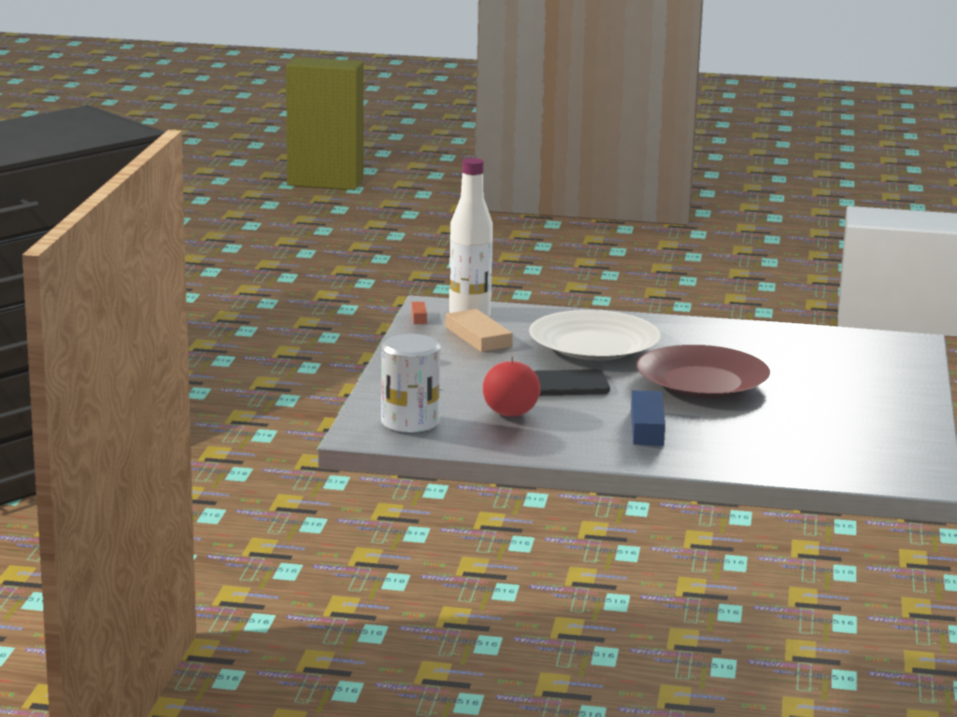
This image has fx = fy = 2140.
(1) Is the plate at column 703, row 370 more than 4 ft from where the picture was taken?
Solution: Yep
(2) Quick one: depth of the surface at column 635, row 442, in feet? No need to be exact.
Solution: 9 ft, roughly.
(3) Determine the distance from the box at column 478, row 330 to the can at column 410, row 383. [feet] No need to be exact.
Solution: I'd say 1 ft.
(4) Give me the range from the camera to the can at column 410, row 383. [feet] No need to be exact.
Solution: That's 9 ft.
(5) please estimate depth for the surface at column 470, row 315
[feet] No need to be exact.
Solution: Its depth is about 10 ft.
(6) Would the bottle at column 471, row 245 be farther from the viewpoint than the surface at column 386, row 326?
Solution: Nope
